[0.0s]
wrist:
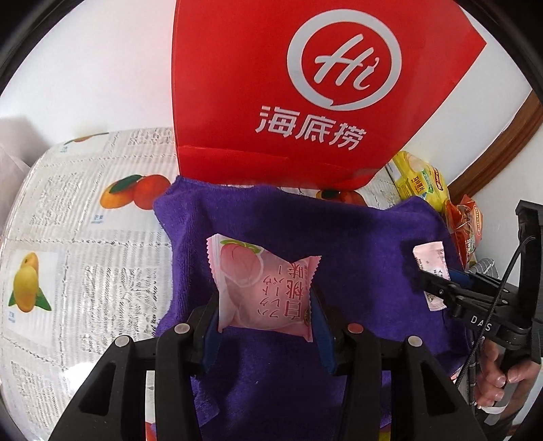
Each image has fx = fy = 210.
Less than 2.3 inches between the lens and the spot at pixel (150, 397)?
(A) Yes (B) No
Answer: (B)
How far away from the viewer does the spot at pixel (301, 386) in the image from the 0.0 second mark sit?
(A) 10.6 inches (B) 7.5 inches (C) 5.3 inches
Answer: (C)
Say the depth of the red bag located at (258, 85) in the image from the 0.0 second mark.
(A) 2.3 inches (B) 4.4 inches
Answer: (B)
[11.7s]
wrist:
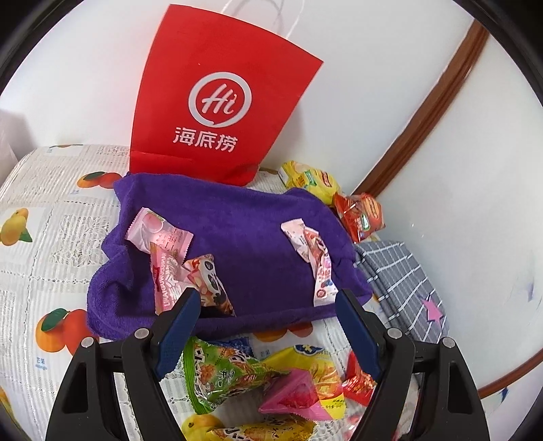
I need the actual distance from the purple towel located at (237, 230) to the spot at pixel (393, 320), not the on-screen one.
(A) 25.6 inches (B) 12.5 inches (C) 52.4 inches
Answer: (B)
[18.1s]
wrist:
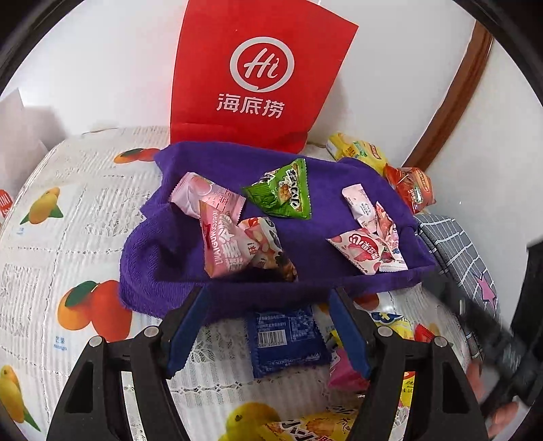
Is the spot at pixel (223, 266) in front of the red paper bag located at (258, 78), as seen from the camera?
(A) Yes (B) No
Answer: (A)
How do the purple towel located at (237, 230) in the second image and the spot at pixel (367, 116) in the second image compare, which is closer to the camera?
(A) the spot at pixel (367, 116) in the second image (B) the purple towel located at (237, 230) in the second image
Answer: (B)
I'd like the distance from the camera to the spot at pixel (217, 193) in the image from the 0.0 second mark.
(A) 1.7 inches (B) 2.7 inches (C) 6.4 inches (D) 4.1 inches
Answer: (C)
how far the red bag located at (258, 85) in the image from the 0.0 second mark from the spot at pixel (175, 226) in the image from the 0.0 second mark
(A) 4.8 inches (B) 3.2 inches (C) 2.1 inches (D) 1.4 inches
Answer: (A)
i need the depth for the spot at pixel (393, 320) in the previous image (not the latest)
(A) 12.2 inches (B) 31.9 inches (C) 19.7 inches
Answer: (A)
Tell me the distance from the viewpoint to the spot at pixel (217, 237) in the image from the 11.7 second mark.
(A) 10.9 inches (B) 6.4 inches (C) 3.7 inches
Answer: (A)
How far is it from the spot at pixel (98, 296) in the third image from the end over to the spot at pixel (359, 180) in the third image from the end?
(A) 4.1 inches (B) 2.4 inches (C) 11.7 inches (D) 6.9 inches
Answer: (C)
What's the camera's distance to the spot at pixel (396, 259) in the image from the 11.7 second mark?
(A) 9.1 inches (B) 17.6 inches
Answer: (B)
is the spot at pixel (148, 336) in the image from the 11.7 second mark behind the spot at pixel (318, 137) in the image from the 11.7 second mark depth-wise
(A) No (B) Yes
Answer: (A)
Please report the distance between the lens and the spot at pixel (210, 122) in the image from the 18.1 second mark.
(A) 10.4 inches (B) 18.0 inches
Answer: (A)
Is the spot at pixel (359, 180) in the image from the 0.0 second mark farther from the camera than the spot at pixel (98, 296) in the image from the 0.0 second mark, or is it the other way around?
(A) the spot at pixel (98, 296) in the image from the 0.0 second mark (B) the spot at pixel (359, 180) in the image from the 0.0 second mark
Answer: (B)
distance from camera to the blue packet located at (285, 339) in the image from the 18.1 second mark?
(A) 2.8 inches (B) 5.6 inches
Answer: (B)
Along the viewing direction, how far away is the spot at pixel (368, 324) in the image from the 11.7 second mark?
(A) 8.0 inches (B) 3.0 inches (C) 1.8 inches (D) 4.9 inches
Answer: (B)
